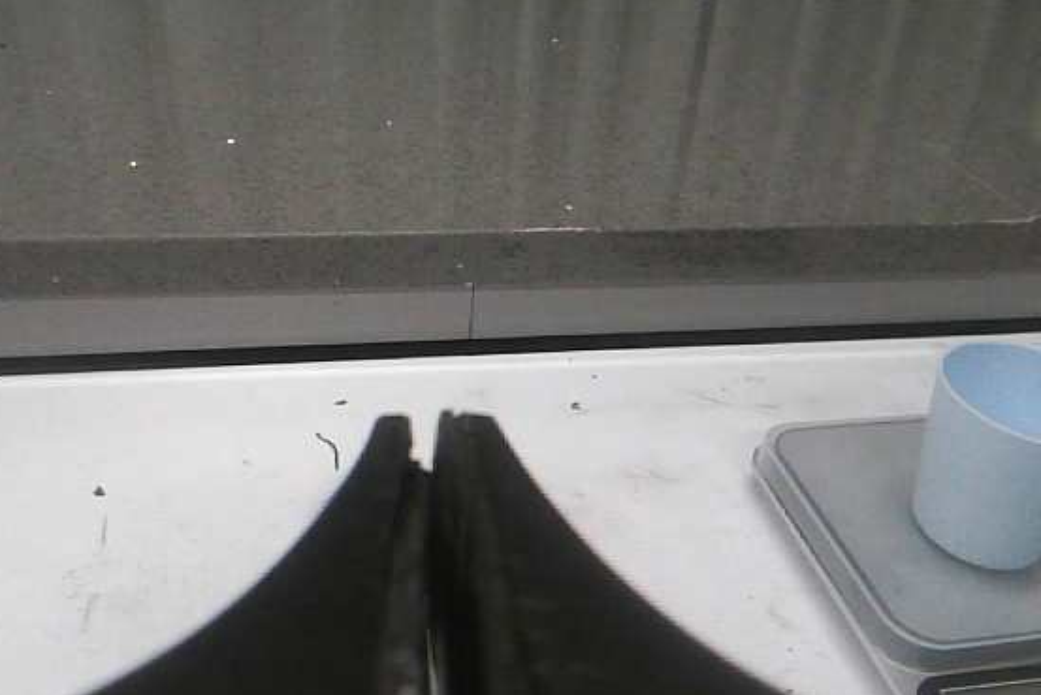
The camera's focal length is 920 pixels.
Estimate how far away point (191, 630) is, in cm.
41.2
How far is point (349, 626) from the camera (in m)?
0.071
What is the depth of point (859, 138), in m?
0.741
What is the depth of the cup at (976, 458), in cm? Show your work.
Actual span ≈ 10.0 cm
Opposite edges: (976, 343), (976, 564)
Apparent span = 564 − 343 = 221 px
Distance = focal length × actual span / apparent span = 920 × 10.0 / 221 = 41.6 cm
